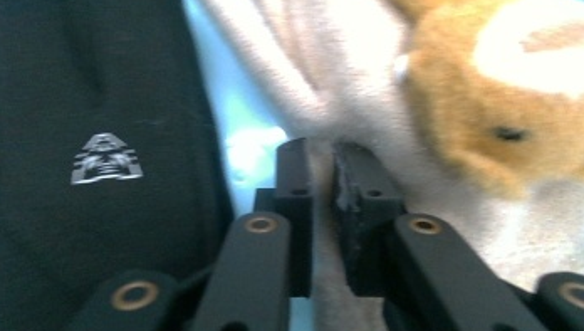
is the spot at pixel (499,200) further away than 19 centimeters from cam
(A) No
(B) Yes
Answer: A
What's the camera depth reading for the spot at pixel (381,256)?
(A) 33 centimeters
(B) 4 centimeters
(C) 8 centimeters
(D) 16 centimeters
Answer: C
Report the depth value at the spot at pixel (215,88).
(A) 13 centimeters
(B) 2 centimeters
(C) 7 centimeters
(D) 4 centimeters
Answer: A
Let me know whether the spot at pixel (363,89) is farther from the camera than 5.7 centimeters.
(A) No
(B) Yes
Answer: B
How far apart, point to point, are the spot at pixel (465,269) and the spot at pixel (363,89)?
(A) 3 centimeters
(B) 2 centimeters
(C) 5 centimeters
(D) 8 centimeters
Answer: C
